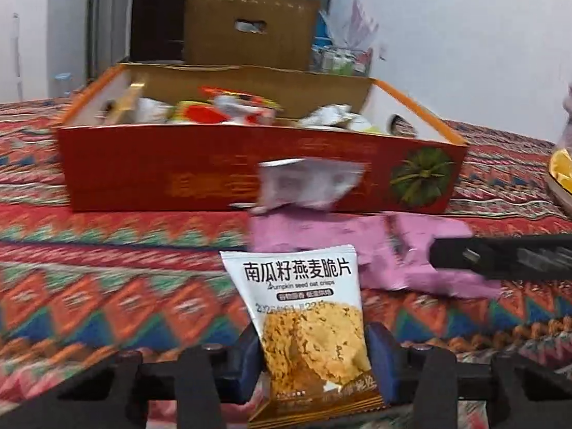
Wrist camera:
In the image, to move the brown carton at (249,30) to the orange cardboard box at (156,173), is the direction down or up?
down
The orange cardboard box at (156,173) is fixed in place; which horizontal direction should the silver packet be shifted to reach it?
left
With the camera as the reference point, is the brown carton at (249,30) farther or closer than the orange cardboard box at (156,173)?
farther
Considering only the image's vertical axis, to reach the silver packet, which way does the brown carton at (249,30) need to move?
down
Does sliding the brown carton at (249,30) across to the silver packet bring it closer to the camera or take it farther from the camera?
closer
